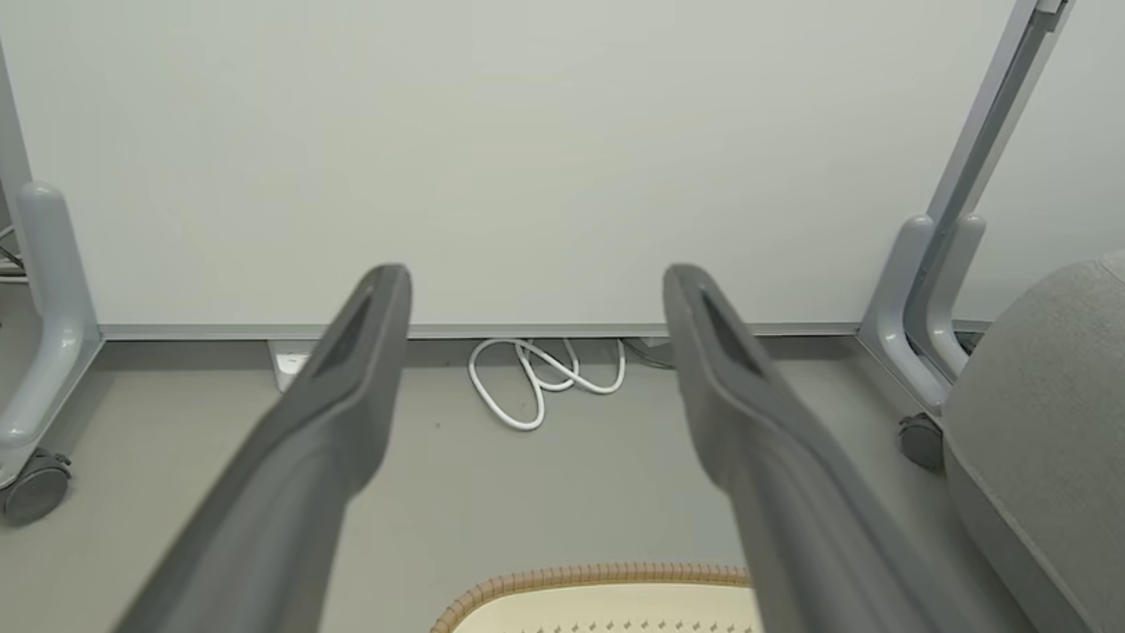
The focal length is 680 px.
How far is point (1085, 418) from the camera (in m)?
0.500
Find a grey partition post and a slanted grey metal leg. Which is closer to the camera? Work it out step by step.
Grey partition post: pixel (908, 322), depth ≈ 89.4 cm
Slanted grey metal leg: pixel (71, 338), depth ≈ 66.3 cm
Depths: 66.3 < 89.4
Closer: slanted grey metal leg
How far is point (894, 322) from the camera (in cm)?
85.2
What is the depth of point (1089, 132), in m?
0.773
